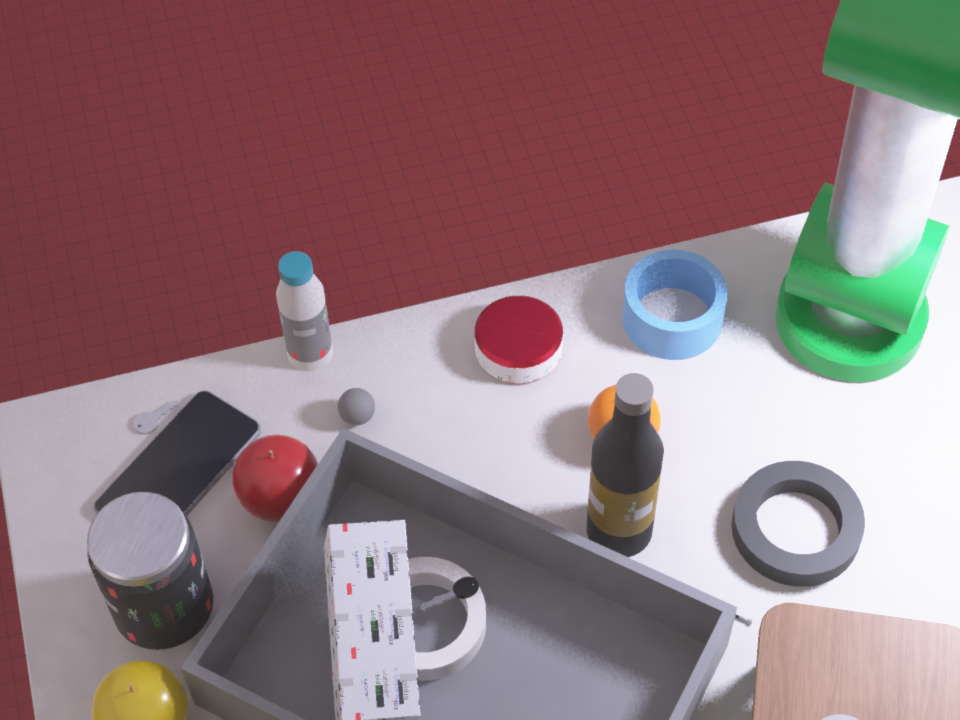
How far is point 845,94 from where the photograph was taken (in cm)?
290.0

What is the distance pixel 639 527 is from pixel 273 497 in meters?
0.321

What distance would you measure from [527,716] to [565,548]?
145mm

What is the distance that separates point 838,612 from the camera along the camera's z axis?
140.3 cm

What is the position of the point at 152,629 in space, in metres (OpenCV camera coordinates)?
(-0.277, 0.228, 1.451)

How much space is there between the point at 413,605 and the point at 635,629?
195mm

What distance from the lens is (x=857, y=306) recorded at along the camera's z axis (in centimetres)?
156.0

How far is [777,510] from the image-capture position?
155.8 centimetres

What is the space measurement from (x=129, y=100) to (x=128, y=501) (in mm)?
1626

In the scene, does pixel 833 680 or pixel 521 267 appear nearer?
pixel 833 680

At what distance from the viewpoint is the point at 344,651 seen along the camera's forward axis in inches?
53.38

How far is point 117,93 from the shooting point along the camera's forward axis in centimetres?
292.6

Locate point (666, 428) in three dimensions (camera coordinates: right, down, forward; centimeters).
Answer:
(17.5, 6.4, 160.9)

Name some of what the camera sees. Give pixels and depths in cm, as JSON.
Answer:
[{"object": "bottle", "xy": [625, 471], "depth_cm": 141.4}]

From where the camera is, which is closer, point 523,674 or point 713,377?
point 523,674

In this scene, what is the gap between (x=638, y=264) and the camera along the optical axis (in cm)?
165.8

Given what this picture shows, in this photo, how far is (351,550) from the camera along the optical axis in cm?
138.0

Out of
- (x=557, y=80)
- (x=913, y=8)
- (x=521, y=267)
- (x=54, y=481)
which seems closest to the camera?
(x=913, y=8)
